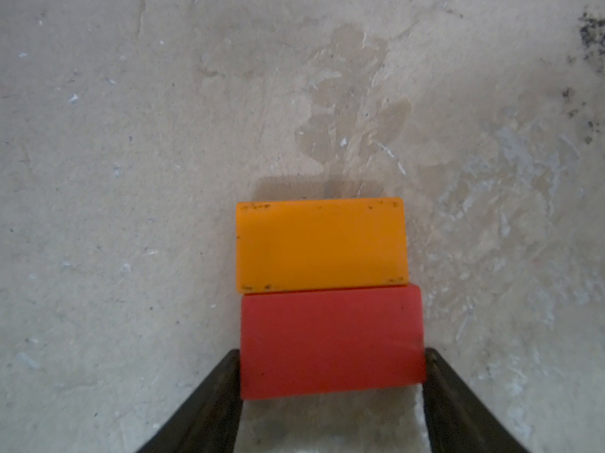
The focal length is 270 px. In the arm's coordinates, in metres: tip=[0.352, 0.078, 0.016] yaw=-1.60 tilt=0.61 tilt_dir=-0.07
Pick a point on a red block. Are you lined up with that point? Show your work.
Red block: at (322, 341)
Where the gripper would land if it went straight down: (327, 366)
Error right in the picture ≈ -0.002 m
Error up in the picture ≈ 0.011 m
Picture right, in the arm's axes = (cos(yaw), sin(yaw)) = (cos(-1.60), sin(-1.60)) = (-0.029, -1.000)
Picture up, in the arm's axes = (-sin(yaw), cos(yaw)) = (1.000, -0.029)
Move = error right × picture right + error up × picture up = -0.002 × (-0.029, -1.000) + 0.011 × (1.000, -0.029) = (0.011, 0.002) m
Goal = tip + move = (0.352, 0.078) + (0.011, 0.002) = (0.363, 0.080) m
Distance to move = √(0.011² + 0.002²) = 0.011 m
Lined up (within 0.02 m)? 0.011 < 0.02, so yes
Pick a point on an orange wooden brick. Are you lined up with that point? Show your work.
Orange wooden brick: at (325, 243)
Where the gripper would land if it went straight down: (327, 366)
Error right in the picture ≈ -0.001 m
Error up in the picture ≈ 0.040 m
Picture right, in the arm's axes = (cos(yaw), sin(yaw)) = (cos(-1.60), sin(-1.60)) = (-0.029, -1.000)
Picture up, in the arm's axes = (-sin(yaw), cos(yaw)) = (1.000, -0.029)
Move = error right × picture right + error up × picture up = -0.001 × (-0.029, -1.000) + 0.040 × (1.000, -0.029) = (0.040, 0.000) m
Goal = tip + move = (0.352, 0.078) + (0.040, 0.000) = (0.392, 0.078) m
Distance to move = √(0.040² + 0.000²) = 0.040 m
Lined up (within 0.02 m)? 0.040 ≥ 0.02, so no
